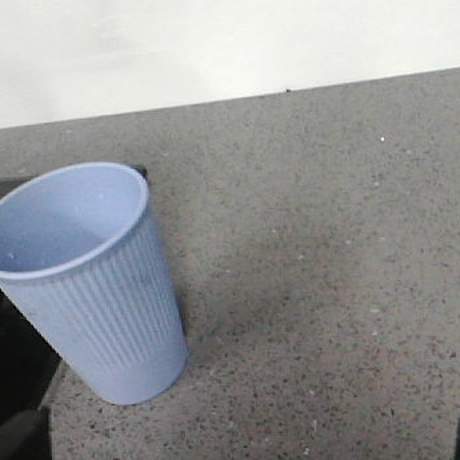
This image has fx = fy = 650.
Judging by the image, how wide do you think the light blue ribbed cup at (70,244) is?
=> I'd say 7.1 centimetres.
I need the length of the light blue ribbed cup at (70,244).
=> Looks like 12.0 centimetres.
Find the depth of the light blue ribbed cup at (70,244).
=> 33.9 centimetres from the camera.
